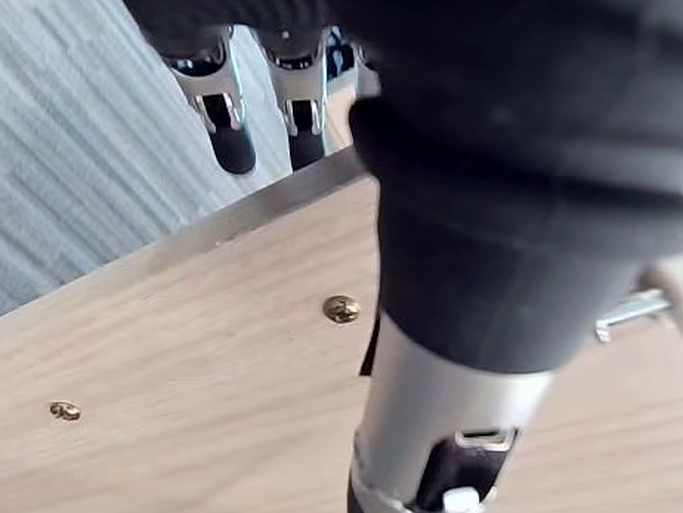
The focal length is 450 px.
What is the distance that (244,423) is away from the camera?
0.20 meters

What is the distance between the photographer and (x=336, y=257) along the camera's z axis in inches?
5.54

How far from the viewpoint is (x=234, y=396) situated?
188 mm

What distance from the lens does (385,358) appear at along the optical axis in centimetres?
7.1

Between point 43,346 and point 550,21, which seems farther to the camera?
point 43,346

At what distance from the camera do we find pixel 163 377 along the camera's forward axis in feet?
0.61

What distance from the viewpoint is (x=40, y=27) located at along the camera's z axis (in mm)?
1070

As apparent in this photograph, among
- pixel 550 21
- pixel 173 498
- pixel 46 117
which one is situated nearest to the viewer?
pixel 550 21

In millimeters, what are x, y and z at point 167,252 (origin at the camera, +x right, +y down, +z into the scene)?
(-58, -1, 154)

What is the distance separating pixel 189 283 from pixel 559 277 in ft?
0.41

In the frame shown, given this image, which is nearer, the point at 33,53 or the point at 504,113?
the point at 504,113

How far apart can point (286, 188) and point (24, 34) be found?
3.942 ft

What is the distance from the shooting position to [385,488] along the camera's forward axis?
7.9 cm

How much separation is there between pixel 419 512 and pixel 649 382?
12.4 centimetres

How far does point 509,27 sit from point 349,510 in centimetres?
9.1

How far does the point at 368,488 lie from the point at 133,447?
0.17m

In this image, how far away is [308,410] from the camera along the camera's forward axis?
185mm

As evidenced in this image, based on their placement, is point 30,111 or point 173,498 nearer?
point 173,498

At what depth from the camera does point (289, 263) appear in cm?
14.4

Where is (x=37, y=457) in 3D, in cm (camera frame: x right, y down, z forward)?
(-14.7, 9.7, 22.4)

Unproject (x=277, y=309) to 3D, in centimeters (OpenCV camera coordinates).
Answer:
(-2.2, 1.8, 15.6)

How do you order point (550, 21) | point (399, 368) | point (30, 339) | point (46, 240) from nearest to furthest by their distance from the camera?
point (550, 21) → point (399, 368) → point (30, 339) → point (46, 240)

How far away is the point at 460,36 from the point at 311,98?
5.13 inches
